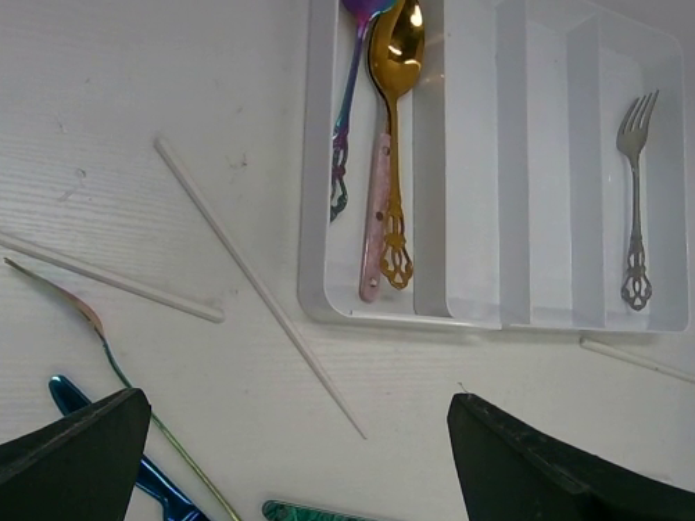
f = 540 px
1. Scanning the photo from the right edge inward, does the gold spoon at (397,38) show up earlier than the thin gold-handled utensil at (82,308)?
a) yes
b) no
a
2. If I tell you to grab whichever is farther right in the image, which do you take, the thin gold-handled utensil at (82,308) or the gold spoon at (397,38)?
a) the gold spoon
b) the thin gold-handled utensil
a
